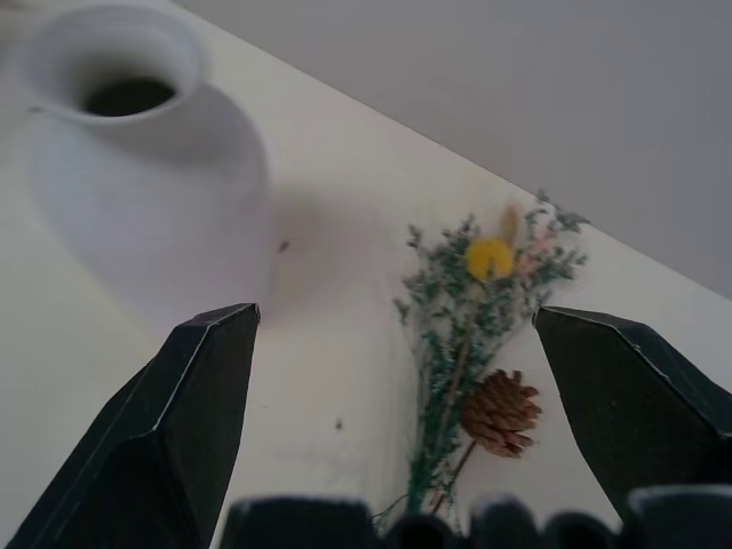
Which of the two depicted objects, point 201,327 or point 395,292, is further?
point 395,292

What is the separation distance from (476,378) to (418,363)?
0.109 ft

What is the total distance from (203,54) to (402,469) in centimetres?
19.9

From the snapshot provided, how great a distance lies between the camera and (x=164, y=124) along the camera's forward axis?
135mm

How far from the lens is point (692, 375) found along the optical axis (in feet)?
0.21

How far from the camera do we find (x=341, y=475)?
220 millimetres

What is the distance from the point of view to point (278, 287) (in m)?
0.27

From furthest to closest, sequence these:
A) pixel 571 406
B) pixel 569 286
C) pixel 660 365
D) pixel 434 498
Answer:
pixel 569 286 → pixel 434 498 → pixel 571 406 → pixel 660 365

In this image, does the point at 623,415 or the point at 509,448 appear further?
the point at 509,448

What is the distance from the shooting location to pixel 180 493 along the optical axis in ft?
0.20

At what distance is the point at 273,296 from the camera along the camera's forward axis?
0.856 ft

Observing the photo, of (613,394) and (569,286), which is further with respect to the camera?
(569,286)

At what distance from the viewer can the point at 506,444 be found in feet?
0.76

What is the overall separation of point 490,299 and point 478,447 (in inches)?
3.47

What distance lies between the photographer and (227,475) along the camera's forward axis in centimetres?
7.8

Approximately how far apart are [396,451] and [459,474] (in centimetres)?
3.3

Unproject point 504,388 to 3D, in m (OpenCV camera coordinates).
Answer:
(0.079, 0.063, 0.248)

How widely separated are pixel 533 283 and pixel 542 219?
0.06 m

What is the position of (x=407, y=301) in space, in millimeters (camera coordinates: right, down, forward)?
(28, 16, 271)

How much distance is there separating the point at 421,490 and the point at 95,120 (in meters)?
0.21

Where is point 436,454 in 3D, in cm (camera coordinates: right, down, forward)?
(3.9, 9.2, 23.0)

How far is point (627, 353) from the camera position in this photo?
0.07 m

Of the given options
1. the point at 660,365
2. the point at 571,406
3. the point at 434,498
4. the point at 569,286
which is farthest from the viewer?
the point at 569,286
